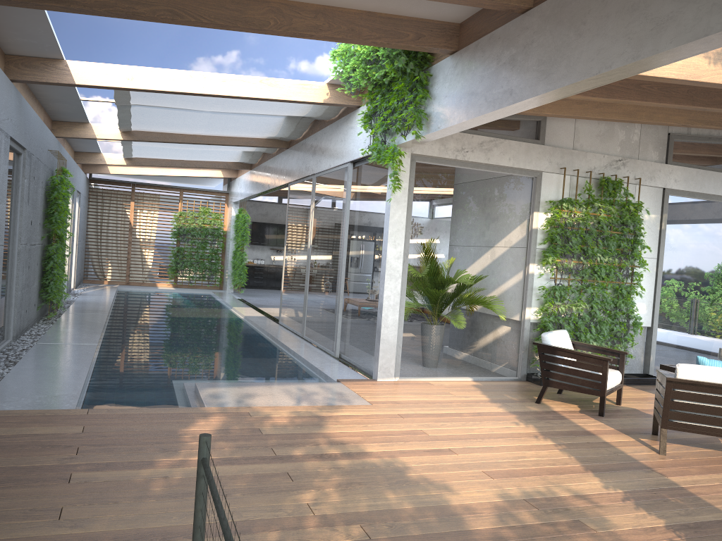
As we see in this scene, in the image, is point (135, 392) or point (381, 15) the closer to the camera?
point (381, 15)

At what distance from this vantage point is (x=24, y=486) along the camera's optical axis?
3.53 metres

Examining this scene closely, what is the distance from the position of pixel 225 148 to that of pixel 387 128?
689 cm

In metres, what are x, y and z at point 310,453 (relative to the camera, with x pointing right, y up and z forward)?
(-0.36, -1.31, 4.48)

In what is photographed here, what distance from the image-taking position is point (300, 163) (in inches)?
442

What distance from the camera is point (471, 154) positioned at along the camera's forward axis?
24.5 ft

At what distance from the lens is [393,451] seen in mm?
4666

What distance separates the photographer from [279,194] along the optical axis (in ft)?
69.8

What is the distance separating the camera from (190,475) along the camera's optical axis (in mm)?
3892

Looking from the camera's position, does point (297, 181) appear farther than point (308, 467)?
Yes

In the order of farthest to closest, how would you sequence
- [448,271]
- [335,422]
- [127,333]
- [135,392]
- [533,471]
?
[127,333] → [448,271] → [135,392] → [335,422] → [533,471]

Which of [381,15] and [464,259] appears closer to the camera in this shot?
[381,15]

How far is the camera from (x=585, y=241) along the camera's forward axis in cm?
797

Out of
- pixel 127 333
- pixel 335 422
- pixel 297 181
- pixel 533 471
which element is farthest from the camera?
pixel 297 181

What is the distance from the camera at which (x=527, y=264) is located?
7.88 m

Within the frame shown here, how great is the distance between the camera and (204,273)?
19.5m

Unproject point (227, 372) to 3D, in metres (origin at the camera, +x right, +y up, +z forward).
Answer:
(-1.60, -1.23, 7.48)

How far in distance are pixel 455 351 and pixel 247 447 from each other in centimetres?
368

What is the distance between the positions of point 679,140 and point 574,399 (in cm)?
411

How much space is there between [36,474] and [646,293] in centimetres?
761

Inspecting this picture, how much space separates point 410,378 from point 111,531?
15.3 feet

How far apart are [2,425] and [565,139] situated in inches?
269

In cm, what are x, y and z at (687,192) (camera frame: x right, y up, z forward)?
(453, 108, 867)
